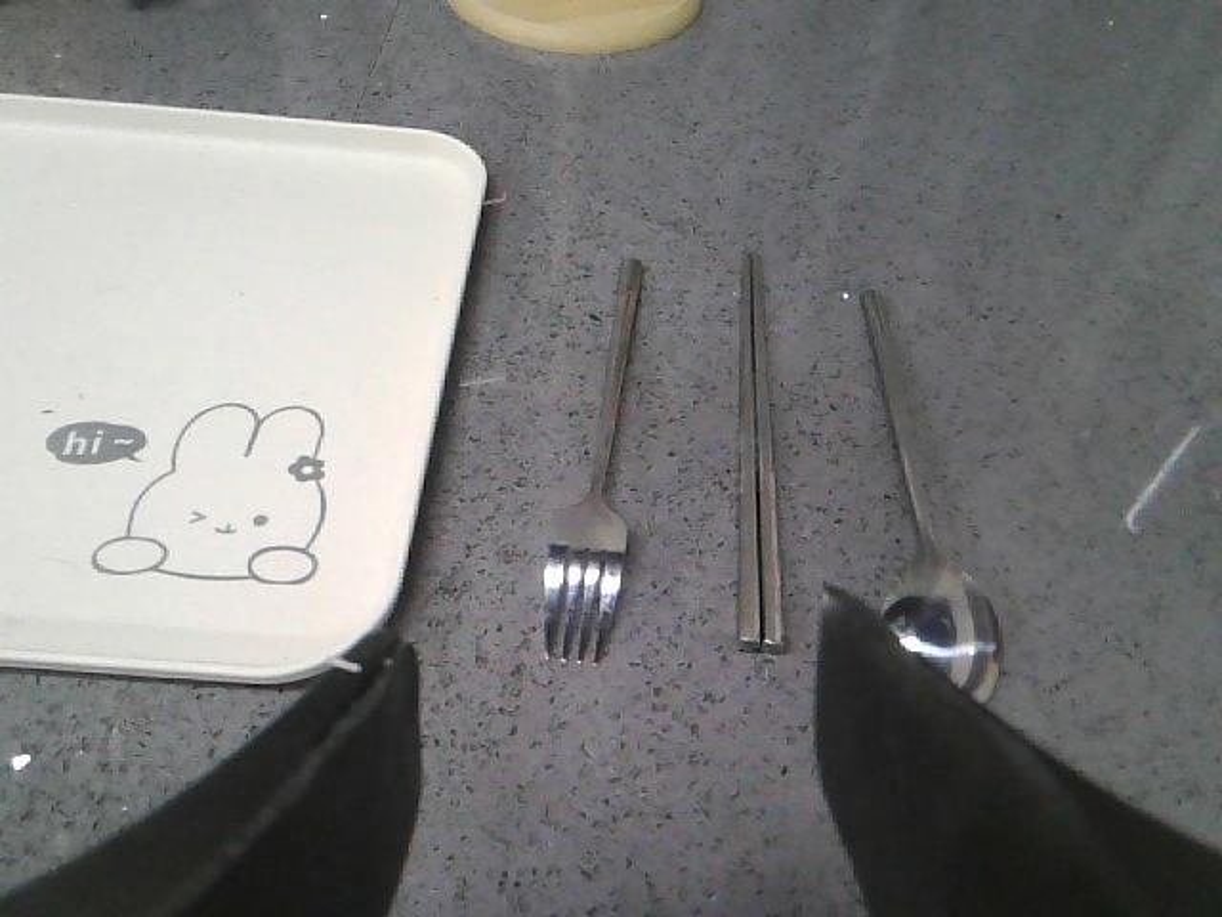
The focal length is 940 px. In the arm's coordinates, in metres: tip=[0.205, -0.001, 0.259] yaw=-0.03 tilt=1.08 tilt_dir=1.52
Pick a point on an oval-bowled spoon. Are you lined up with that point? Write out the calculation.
Oval-bowled spoon: pixel (917, 497)
Spot straight below the gripper: below the picture
Gap right in the picture ≈ 0.107 m
Gap up in the picture ≈ 0.144 m
Picture right, in the arm's axes = (cos(yaw), sin(yaw)) = (cos(-0.03), sin(-0.03)) = (1.000, -0.030)
Picture up, in the arm's axes = (-sin(yaw), cos(yaw)) = (0.030, 1.000)
Move = gap right · picture right + gap up · picture up = 0.107 · (1.000, -0.030) + 0.144 · (0.030, 1.000) = (0.111, 0.141) m
Target = tip + move = (0.205, -0.001) + (0.111, 0.141) = (0.316, 0.140) m
Length of the move = √(0.111² + 0.141²) = 0.179 m
Lined up (within 0.02 m)? 0.179 ≥ 0.02, so no
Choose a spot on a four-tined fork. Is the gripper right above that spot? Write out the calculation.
Four-tined fork: pixel (596, 480)
Spot straight below the gripper: below the picture
Gap right in the picture ≈ -0.003 m
Gap up in the picture ≈ 0.149 m
Picture right, in the arm's axes = (cos(yaw), sin(yaw)) = (cos(-0.03), sin(-0.03)) = (1.000, -0.030)
Picture up, in the arm's axes = (-sin(yaw), cos(yaw)) = (0.030, 1.000)
Move = gap right · picture right + gap up · picture up = -0.003 · (1.000, -0.030) + 0.149 · (0.030, 1.000) = (0.001, 0.149) m
Target = tip + move = (0.205, -0.001) + (0.001, 0.149) = (0.206, 0.148) m
Length of the move = √(0.001² + 0.149²) = 0.149 m
Lined up (within 0.02 m)? 0.149 ≥ 0.02, so no
